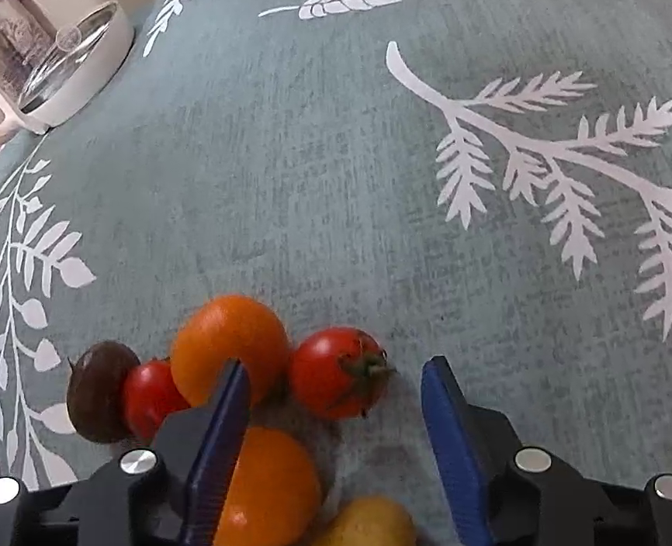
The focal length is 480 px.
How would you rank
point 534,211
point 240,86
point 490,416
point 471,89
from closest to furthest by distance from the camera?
point 490,416
point 534,211
point 471,89
point 240,86

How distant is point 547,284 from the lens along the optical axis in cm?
13.0

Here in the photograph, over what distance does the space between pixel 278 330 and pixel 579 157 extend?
115 millimetres

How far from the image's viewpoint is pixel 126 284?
8.46 inches

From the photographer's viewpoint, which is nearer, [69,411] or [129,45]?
[69,411]

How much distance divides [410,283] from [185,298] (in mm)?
97

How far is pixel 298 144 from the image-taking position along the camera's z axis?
205mm

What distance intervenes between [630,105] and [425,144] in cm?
8.1

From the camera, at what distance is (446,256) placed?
150 mm

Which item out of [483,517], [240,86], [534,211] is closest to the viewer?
[483,517]

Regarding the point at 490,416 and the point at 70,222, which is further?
the point at 70,222

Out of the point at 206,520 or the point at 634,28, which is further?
the point at 634,28

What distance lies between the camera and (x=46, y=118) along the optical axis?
37.6 cm

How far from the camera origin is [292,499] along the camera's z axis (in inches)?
4.42

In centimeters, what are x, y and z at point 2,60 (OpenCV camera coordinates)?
(-31.6, -19.6, 33.6)

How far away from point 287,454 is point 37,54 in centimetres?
46.0

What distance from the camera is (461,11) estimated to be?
0.668 ft

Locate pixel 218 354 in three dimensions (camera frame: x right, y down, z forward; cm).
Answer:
(-3.4, 2.4, 13.4)

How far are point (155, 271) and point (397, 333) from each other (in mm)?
122

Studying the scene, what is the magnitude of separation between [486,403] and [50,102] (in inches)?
17.12

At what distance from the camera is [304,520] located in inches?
4.49

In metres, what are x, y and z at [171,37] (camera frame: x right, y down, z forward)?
(-0.136, -0.192, 0.343)

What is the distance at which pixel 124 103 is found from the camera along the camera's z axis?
0.318 meters
